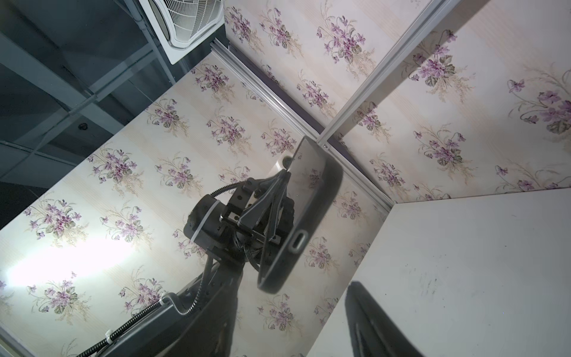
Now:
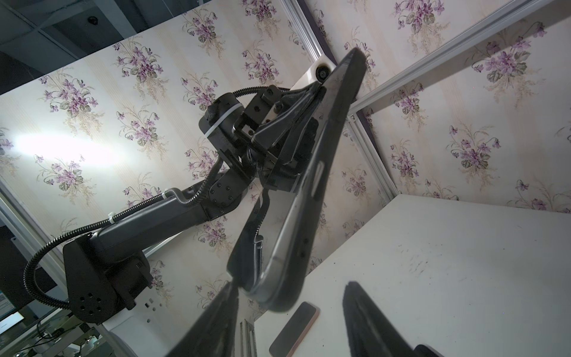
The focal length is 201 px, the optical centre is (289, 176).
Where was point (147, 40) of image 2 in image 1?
[117, 143]
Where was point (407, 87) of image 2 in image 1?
[362, 108]
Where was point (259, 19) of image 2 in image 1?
[215, 90]
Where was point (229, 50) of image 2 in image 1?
[193, 126]
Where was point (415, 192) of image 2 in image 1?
[408, 198]
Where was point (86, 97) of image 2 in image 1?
[69, 214]
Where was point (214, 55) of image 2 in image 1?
[181, 134]
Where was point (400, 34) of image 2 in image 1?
[338, 67]
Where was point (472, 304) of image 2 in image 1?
[491, 324]
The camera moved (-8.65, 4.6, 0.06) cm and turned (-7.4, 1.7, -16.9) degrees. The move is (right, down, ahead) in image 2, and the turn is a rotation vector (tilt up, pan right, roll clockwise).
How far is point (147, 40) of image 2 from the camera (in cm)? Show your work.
In image 1: (117, 143)
Lens distortion: small, but non-square pixels can throw off triangulation
Estimated depth ≈ 64.0 cm
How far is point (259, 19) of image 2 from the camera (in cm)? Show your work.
In image 1: (215, 90)
Lens distortion: small, but non-square pixels can throw off triangulation
Estimated depth ≈ 73.5 cm
